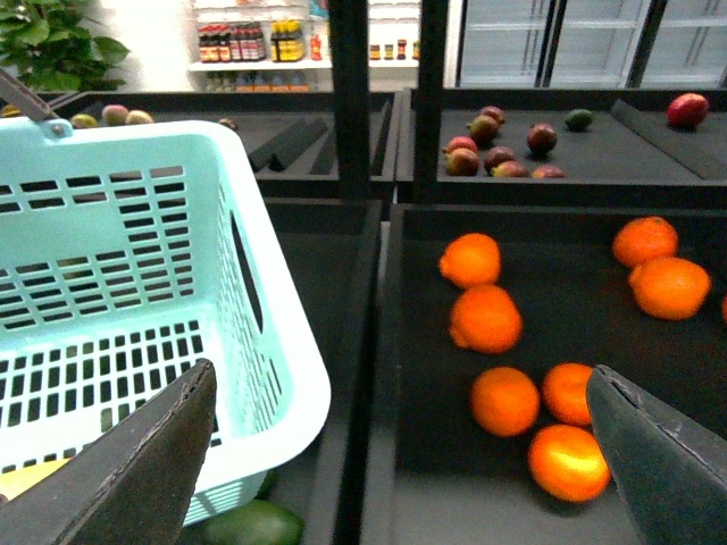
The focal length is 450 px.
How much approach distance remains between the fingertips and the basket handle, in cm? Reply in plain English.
About 23.7 cm.

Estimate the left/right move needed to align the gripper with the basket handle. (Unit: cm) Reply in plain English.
Close to 23.3 cm to the left.

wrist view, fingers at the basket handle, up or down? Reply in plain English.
That's a move up.

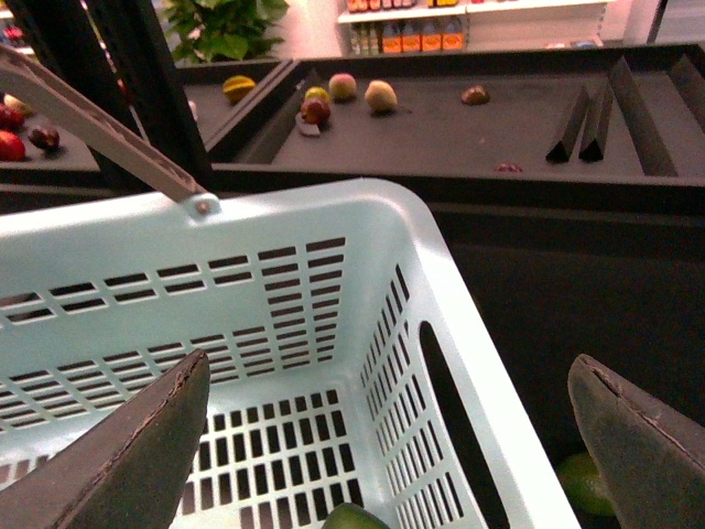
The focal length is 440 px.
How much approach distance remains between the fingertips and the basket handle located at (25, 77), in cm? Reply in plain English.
About 10.3 cm.

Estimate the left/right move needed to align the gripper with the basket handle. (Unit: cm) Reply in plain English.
Close to 13.2 cm to the left.

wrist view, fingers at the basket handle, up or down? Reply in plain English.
That's a move up.

